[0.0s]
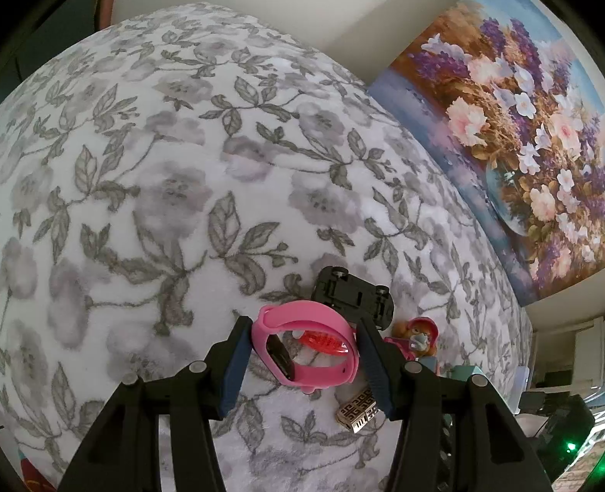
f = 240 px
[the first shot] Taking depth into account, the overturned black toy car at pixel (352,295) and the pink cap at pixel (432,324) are 8.9 centimetres apart.
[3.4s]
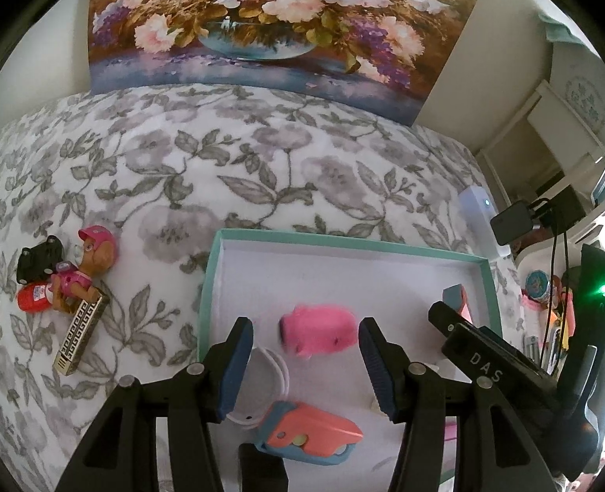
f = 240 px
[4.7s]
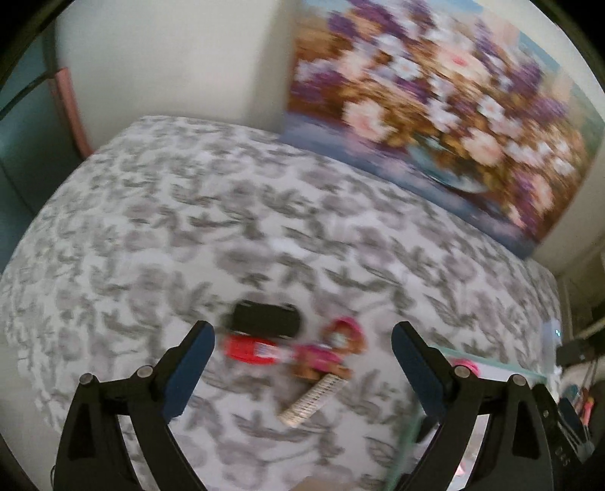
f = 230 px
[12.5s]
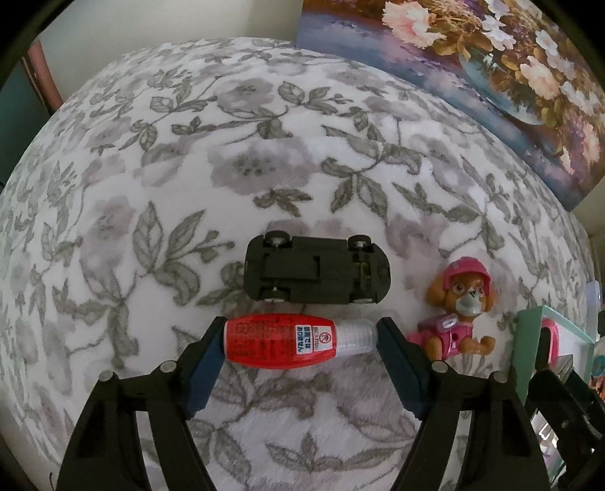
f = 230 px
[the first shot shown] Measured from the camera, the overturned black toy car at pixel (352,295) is 17.0 centimetres away.
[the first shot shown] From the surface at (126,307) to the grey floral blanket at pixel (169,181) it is 10.1 centimetres.
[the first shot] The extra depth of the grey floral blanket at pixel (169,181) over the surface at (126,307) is 3.8 centimetres.
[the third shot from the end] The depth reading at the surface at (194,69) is 27.0 centimetres.
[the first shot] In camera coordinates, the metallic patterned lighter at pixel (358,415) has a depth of 14.5 centimetres.
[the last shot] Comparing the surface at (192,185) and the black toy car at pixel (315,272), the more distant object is the surface at (192,185).
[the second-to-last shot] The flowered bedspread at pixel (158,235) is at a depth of 28.6 centimetres.
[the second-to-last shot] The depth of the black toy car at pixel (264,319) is 22.1 centimetres.
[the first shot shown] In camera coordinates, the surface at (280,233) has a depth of 19.0 centimetres.
